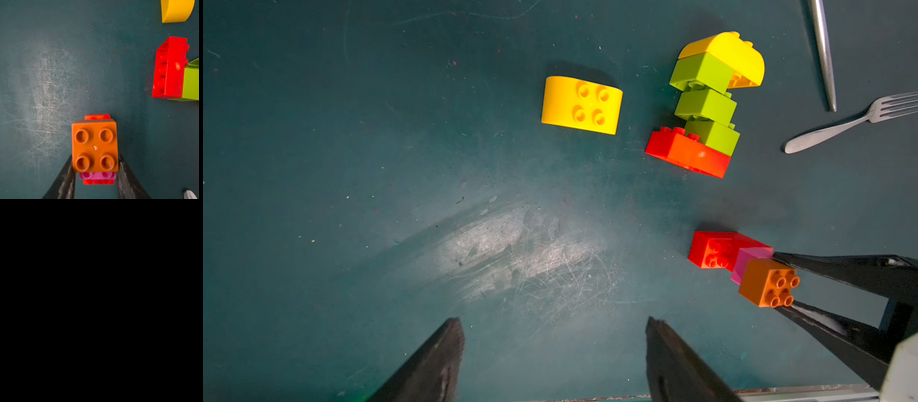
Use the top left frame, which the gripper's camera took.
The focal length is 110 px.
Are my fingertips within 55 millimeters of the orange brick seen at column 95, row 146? yes
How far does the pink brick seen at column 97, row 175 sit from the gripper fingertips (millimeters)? 10 millimeters
